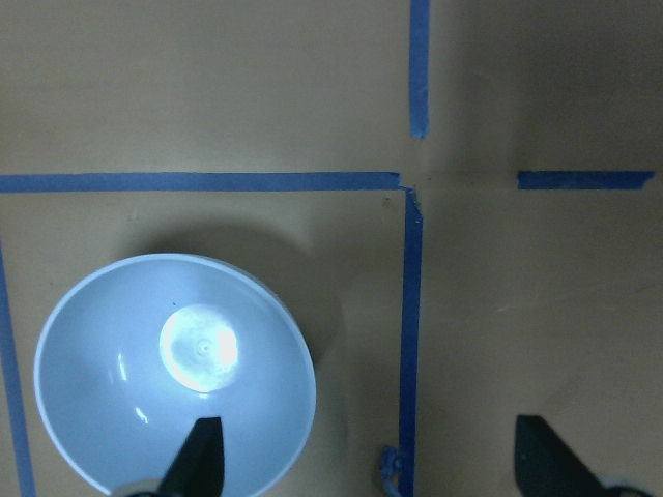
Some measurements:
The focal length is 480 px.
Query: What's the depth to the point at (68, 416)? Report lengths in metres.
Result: 0.241 metres
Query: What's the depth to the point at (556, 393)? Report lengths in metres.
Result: 0.276 metres
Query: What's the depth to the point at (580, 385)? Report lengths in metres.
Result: 0.275 metres
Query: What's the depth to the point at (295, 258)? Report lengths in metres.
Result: 0.265 metres
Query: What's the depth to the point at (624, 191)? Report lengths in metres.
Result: 0.255 metres
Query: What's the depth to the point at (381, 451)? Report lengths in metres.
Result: 0.285 metres
